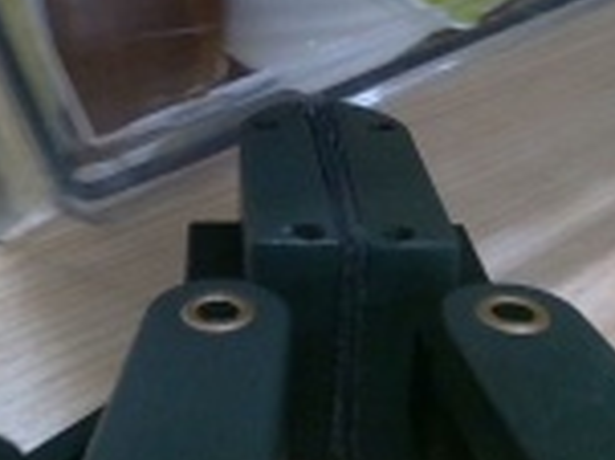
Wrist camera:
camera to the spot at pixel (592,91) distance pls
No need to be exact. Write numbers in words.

Nine inches.

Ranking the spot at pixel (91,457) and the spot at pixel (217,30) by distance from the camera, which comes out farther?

The spot at pixel (217,30).

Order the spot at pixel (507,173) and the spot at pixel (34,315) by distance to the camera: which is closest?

The spot at pixel (34,315).

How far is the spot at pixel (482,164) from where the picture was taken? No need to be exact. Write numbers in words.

Nine inches.

